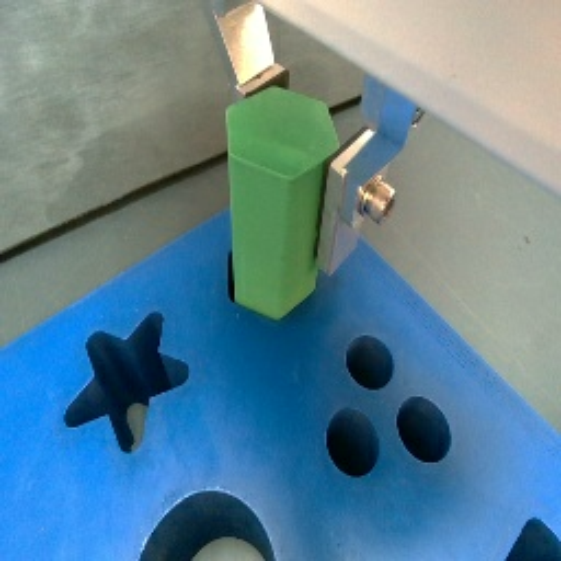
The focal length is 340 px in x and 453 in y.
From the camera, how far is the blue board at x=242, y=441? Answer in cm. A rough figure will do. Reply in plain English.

Measured from the camera, the blue board at x=242, y=441 is 12 cm away.

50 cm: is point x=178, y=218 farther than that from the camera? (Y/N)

N.

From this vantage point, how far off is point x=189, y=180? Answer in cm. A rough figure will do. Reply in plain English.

Looking through the camera, point x=189, y=180 is about 28 cm away.

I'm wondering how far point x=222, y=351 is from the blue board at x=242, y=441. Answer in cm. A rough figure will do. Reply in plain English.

Measured point to point, the blue board at x=242, y=441 and point x=222, y=351 are 3 cm apart.

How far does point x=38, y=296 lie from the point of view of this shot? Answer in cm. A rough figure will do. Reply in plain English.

Point x=38, y=296 has a depth from the camera of 22 cm.

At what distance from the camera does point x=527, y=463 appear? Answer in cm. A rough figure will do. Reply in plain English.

The estimated depth of point x=527, y=463 from the camera is 12 cm.

